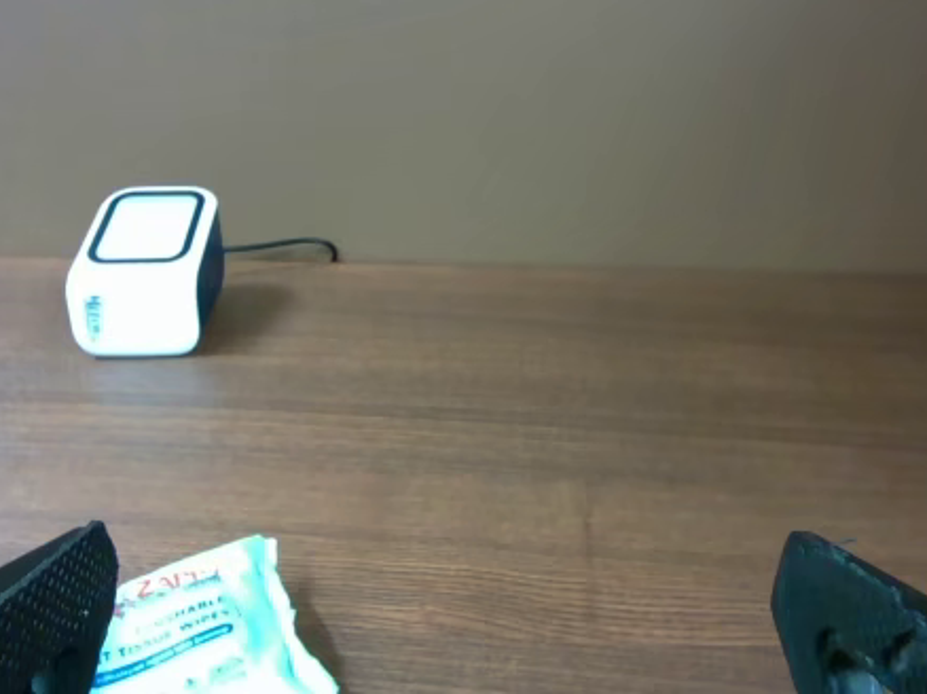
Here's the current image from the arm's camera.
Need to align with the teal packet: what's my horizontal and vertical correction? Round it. Left: 9cm, down: 14cm.
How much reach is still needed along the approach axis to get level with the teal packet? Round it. 11cm.
